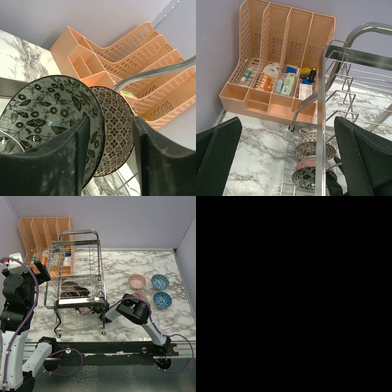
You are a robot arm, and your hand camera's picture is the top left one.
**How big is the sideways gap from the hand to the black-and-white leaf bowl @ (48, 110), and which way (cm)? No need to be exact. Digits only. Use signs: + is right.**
-8

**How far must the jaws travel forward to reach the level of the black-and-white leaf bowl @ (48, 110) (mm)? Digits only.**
30

